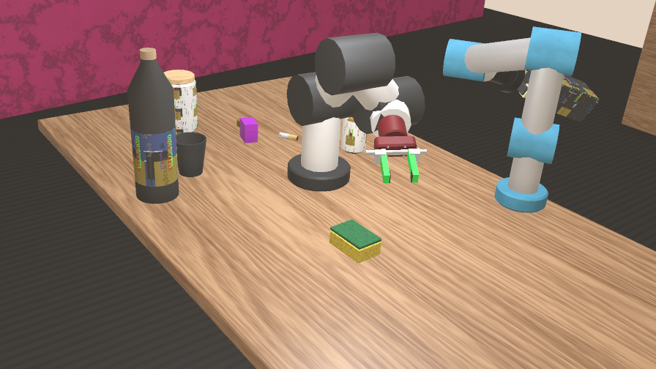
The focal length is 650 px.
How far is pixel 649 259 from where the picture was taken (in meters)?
1.250

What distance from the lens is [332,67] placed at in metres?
1.235

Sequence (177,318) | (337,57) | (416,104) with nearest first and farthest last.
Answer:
1. (337,57)
2. (416,104)
3. (177,318)

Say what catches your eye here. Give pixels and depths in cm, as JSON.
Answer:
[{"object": "bottle", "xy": [153, 132], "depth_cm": 126.2}, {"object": "jar", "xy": [184, 99], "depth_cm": 161.7}, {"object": "sponge", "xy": [355, 241], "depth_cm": 117.9}, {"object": "cup", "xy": [190, 153], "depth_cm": 141.6}]

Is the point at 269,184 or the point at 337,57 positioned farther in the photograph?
the point at 269,184

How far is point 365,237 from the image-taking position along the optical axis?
1.193m

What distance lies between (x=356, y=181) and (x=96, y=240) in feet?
4.143

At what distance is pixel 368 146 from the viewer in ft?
5.470

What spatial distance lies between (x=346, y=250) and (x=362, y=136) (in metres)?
0.471

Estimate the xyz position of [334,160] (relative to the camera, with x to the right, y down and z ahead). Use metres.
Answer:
(0.015, -0.053, 1.439)

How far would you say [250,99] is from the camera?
1.926 meters

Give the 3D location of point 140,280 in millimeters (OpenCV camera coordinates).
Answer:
(-622, 316, 2139)

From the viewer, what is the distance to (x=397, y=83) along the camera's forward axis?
1364 mm

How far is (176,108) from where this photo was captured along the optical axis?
1.622 metres

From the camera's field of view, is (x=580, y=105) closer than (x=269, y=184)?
No

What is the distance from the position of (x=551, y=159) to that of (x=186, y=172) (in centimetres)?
78.8

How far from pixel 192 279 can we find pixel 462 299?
0.462 metres

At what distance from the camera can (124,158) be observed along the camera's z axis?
1.518 metres
